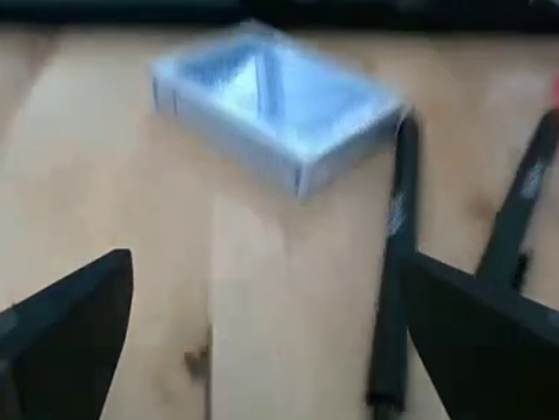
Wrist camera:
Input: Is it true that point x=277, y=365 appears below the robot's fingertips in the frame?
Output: Yes.
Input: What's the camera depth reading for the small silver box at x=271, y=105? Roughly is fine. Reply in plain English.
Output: Somewhere near 19 cm.
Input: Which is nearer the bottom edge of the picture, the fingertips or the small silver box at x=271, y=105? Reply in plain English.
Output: The fingertips are nearer the bottom of the picture than the small silver box at x=271, y=105.
